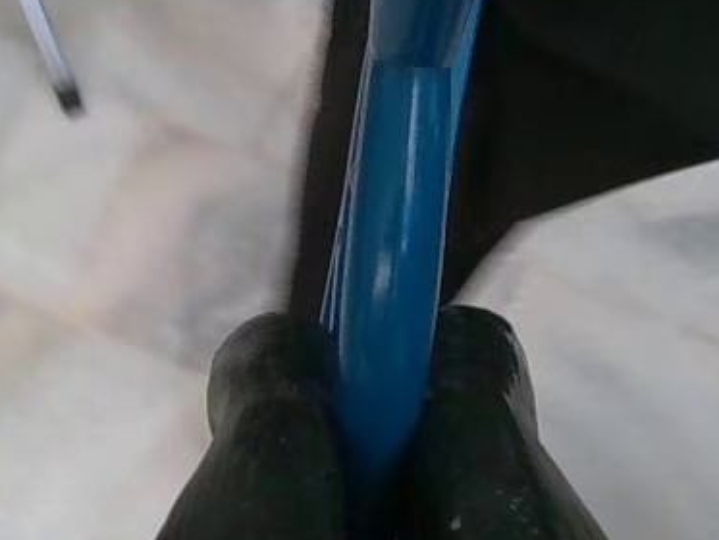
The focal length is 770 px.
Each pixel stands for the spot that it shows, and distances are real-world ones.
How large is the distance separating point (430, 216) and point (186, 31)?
0.860m

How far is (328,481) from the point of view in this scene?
0.063 metres

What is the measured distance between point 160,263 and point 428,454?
0.736m

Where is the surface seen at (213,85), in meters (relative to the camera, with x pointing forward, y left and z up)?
(0.850, 0.162, 0.200)

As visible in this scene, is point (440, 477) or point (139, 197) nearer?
point (440, 477)

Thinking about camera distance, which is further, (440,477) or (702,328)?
(702,328)

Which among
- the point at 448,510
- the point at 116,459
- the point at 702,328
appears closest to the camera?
the point at 448,510

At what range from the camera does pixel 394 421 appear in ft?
0.239

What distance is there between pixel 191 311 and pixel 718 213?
556mm

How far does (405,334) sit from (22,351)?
73.8 cm

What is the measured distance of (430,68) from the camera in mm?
73

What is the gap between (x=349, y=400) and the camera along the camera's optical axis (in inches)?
2.88

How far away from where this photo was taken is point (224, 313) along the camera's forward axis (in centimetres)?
76.1

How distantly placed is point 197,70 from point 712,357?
0.616 meters

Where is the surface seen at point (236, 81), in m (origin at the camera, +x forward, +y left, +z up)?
(0.854, 0.137, 0.205)

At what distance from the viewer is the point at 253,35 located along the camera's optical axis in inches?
34.37

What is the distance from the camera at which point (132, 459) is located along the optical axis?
701 mm

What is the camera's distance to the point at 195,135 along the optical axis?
2.719 ft

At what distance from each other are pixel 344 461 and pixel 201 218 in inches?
29.38

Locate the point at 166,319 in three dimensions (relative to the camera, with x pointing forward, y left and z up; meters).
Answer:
(0.753, 0.191, -0.048)

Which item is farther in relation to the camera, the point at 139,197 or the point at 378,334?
the point at 139,197

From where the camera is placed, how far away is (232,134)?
32.76 inches

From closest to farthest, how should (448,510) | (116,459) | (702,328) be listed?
(448,510), (116,459), (702,328)
